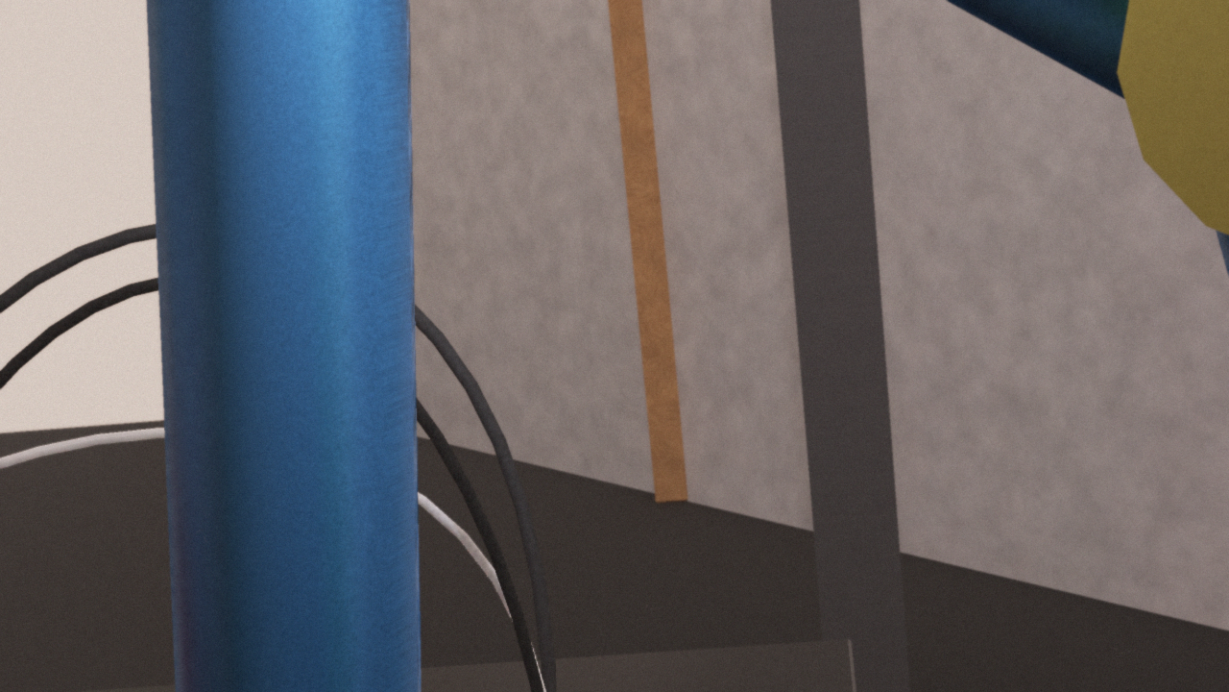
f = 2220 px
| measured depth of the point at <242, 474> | 27 in. |
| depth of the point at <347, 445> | 27 in. |
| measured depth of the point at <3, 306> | 43 in. |
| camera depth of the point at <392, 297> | 28 in. |
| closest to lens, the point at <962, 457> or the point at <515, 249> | The point at <962, 457>. |
